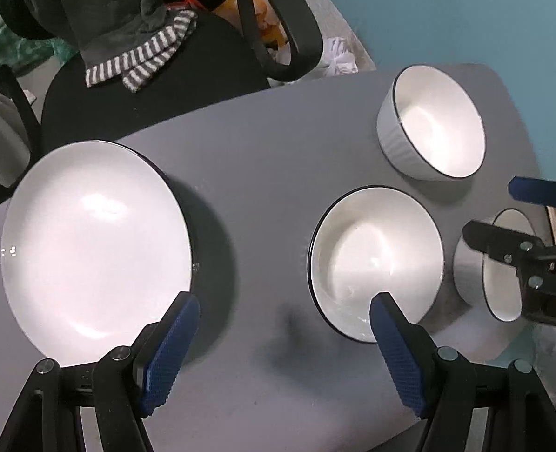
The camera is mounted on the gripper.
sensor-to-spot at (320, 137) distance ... 250 millimeters.
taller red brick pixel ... Not in the image.
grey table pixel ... (266, 167)
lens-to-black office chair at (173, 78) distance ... 468 millimeters.
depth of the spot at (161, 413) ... 209 millimeters.
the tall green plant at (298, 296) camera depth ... No tall green plant in view.
